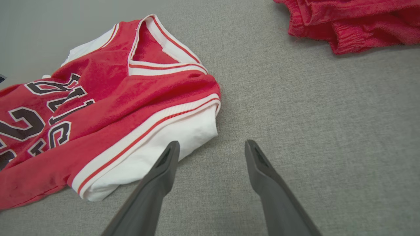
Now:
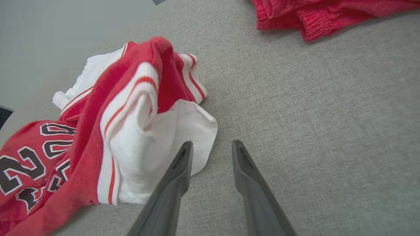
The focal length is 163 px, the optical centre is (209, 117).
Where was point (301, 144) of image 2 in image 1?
[322, 151]
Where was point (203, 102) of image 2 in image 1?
[225, 96]
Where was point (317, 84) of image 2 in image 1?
[343, 96]
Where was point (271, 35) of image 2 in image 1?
[301, 43]
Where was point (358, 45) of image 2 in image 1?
[384, 67]
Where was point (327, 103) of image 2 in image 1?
[350, 115]
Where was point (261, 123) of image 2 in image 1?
[282, 125]
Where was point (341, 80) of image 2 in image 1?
[366, 96]
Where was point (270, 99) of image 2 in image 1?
[294, 103]
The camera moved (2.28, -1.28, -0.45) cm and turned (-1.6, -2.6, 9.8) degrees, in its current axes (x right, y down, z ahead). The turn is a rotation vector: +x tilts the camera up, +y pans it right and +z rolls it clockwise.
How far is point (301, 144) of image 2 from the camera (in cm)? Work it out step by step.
Match in image 1: (322, 151)
Lens distortion: small
Without the rotation = (322, 151) rotated by (1.6, 2.6, -9.8) degrees = (337, 126)
Shift in x = 337 - 301 = 36 px
Pixels from centre = 337 - 209 = 128 px
Depth = (focal length * move right - pixels from centre * move ahead) / shift = (163 * 2.28 - 128 * (-0.45)) / 36 = (371.64 - (-57.6)) / 36 = 429.24 / 36 = 11.9 cm
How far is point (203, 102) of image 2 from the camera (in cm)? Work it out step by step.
Match in image 1: (225, 96)
Lens distortion: small
Without the rotation = (225, 96) rotated by (1.6, 2.6, -9.8) degrees = (228, 88)
Shift in x = 228 - 203 = 25 px
Pixels from centre = 228 - 209 = 19 px
Depth = (focal length * move right - pixels from centre * move ahead) / shift = (163 * 2.28 - 19 * (-0.45)) / 25 = (371.64 - (-8.55)) / 25 = 380.19 / 25 = 15.2 cm
